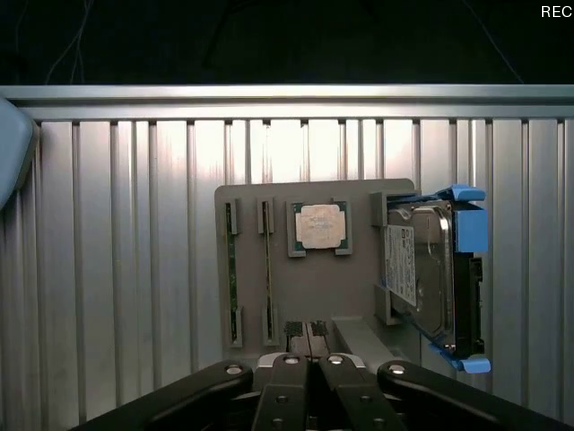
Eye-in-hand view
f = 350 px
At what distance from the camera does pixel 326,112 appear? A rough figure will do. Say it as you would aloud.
thirty-seven centimetres
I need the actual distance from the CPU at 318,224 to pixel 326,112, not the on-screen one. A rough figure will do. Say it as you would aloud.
twelve centimetres
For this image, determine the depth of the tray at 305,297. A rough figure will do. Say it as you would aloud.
thirty-six centimetres
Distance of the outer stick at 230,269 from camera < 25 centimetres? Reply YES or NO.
NO
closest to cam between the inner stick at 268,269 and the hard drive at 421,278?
the hard drive
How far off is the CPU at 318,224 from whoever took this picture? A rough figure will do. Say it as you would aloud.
thirty-five centimetres
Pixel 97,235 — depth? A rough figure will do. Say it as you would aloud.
thirty-seven centimetres
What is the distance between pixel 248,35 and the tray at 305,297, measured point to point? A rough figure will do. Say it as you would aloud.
one hundred four centimetres
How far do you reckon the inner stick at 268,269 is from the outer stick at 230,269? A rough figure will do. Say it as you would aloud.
four centimetres
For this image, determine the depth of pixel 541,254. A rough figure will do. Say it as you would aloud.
thirty-eight centimetres
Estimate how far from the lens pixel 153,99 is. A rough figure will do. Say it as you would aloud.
thirty-seven centimetres
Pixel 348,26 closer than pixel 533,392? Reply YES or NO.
NO
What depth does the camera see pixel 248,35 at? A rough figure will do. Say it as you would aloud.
one hundred fourteen centimetres
